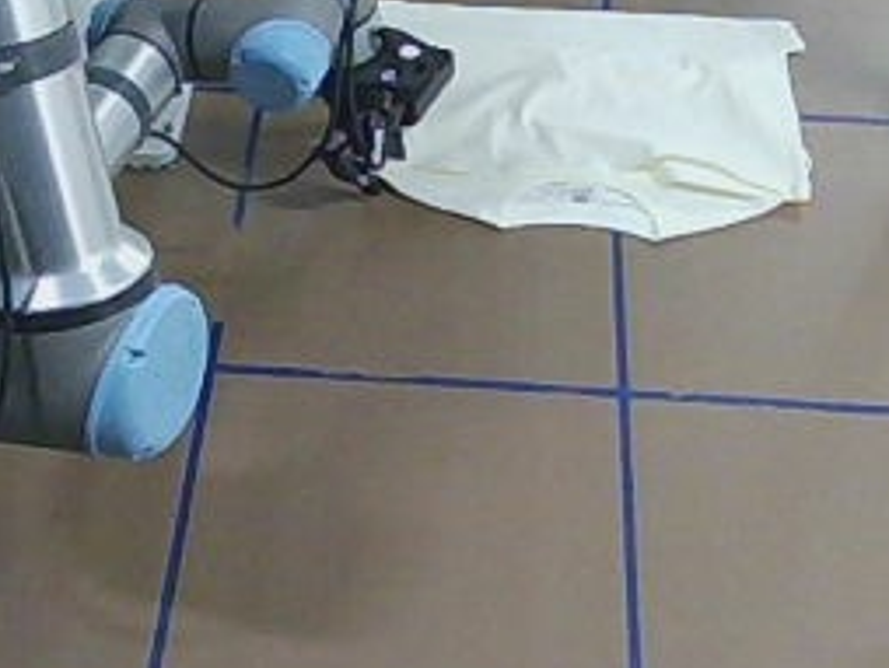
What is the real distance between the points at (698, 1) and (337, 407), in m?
0.743
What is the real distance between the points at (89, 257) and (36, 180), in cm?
5.9
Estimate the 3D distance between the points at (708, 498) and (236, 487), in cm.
42.8
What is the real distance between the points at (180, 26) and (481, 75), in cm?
46.7
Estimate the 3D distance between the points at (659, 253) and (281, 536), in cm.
50.7
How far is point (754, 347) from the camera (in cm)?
126.8
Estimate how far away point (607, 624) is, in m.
1.098
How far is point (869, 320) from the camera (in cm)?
129.3
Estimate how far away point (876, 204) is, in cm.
138.4
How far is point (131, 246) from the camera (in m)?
0.814
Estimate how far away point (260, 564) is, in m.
1.128
